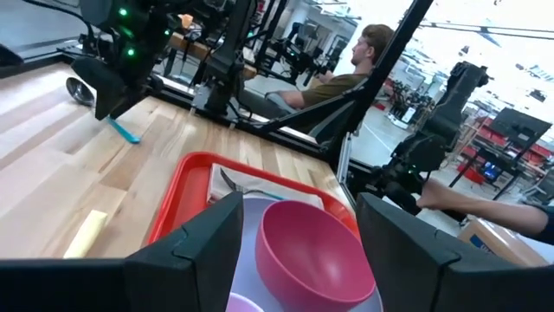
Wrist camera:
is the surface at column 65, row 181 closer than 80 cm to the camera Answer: yes
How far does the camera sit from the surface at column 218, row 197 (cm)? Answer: The depth is 44.4 cm.
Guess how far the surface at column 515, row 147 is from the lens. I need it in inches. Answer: I'd say 136.1 in.
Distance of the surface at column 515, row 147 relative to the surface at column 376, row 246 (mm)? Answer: Roughly 4460 mm in a straight line.
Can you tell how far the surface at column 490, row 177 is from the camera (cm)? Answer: Somewhere near 380.3 cm.
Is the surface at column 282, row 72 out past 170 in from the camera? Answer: no
